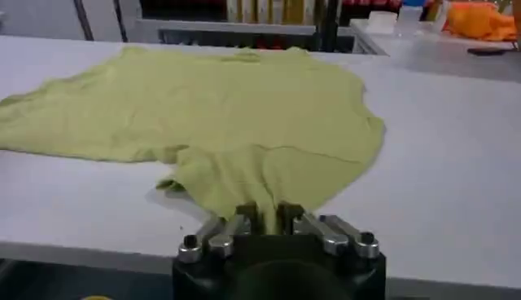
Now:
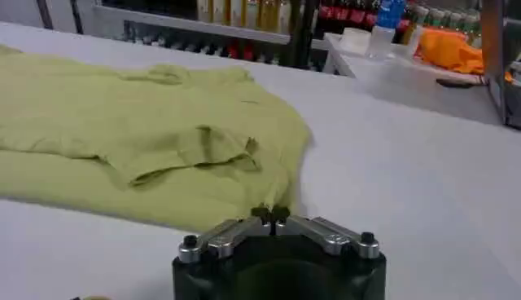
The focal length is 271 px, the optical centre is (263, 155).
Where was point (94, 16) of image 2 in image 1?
[137, 29]
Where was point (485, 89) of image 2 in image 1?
[519, 53]
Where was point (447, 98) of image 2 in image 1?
[480, 64]
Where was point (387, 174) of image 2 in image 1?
[431, 125]
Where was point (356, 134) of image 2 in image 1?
[399, 98]
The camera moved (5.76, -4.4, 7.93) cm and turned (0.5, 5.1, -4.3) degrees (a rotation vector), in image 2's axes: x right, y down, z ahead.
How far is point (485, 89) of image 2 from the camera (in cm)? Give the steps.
Match in image 1: (519, 53)
Lens distortion: small
Without the rotation = (519, 53) rotated by (-0.5, -5.1, 4.3) degrees = (482, 80)
Shift in y = 80 - 89 = -9 px, too small to triangulate
Depth ≈ 71.8 cm
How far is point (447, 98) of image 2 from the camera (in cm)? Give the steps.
Match in image 1: (480, 64)
Lens distortion: small
Without the rotation = (480, 64) rotated by (-0.5, -5.1, 4.3) degrees = (448, 87)
Shift in y = 87 - 98 = -11 px
Pixels from centre = 87 - 155 = -68 px
Depth = (focal length × move down - pixels from centre × move ahead) / shift = (271 × (-4.4) - (-68) × 7.93) / (-11) = (-1192.4 - (-539.24)) / (-11) = -653.16 / (-11) = 59.4 cm
